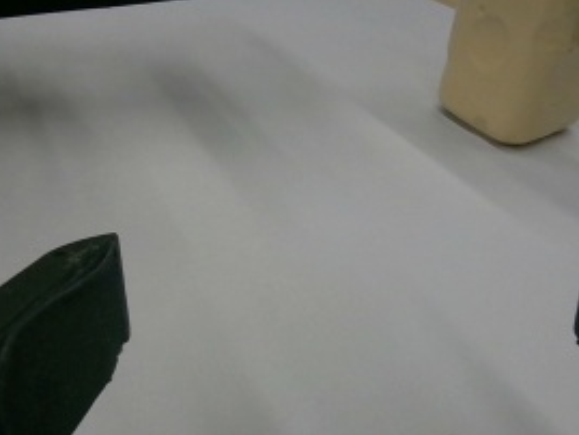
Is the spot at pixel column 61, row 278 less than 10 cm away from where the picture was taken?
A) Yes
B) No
A

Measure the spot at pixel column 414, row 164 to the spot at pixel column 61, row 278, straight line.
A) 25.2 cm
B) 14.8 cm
A

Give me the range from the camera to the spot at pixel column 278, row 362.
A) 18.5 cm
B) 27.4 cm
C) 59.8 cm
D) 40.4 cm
A

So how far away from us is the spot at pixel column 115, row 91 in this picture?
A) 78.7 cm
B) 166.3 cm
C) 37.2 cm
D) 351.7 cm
C

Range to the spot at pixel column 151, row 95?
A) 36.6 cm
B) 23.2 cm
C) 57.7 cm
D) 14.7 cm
A

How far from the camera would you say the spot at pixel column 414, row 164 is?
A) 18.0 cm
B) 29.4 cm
B

